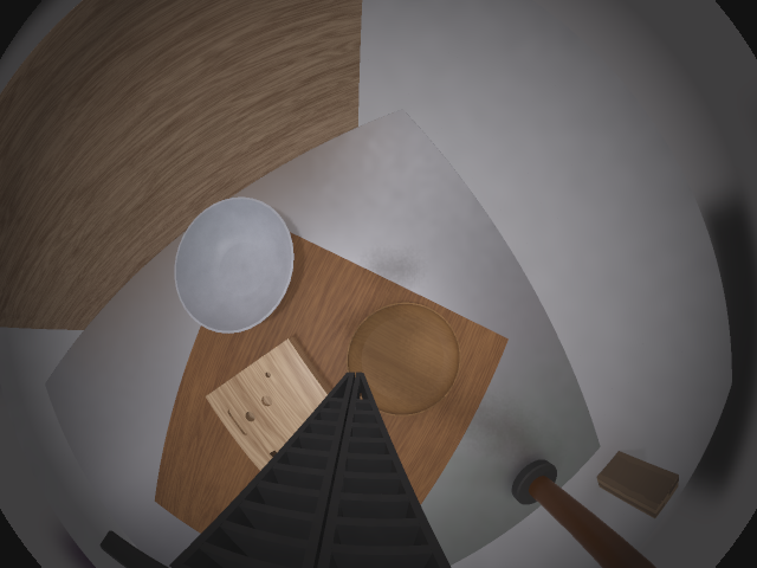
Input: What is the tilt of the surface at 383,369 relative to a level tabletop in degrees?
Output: 0
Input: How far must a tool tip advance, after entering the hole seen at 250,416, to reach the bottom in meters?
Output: 0.012
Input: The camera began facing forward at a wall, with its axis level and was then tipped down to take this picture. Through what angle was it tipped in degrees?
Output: 81
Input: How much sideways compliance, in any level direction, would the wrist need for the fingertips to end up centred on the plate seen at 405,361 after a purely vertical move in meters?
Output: 0.068
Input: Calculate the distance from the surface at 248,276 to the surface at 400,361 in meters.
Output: 0.242
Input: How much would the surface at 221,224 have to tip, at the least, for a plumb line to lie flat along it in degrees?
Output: 41
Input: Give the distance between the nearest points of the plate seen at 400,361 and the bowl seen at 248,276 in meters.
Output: 0.099
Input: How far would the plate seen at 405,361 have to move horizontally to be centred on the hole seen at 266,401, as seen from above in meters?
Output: 0.187
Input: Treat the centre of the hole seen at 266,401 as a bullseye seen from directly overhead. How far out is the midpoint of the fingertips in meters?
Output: 0.144
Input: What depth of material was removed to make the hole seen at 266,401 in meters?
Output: 0.007
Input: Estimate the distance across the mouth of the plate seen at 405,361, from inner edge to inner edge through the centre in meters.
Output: 0.149
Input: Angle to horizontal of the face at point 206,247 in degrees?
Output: 44
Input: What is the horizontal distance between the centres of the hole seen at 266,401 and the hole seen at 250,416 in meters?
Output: 0.036
